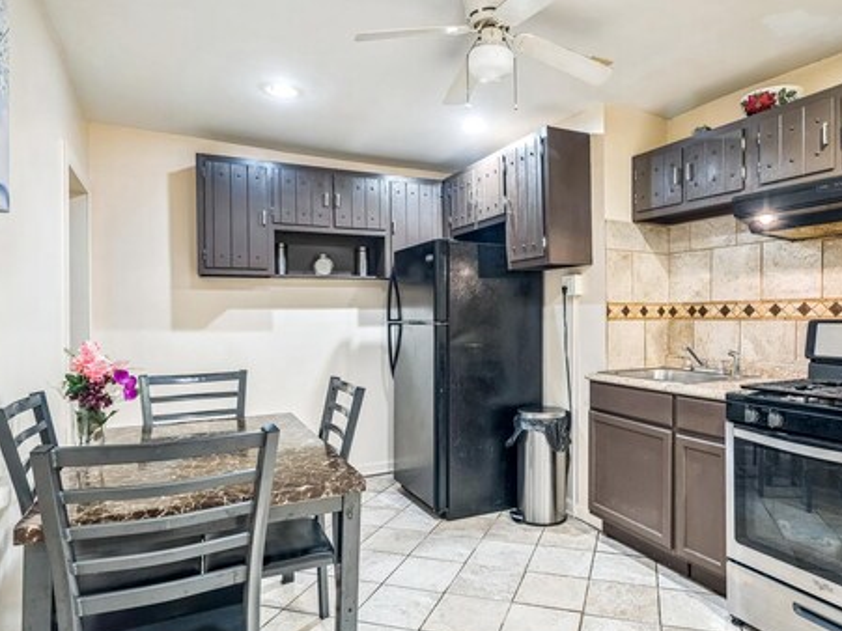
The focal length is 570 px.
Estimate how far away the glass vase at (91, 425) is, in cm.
178.6
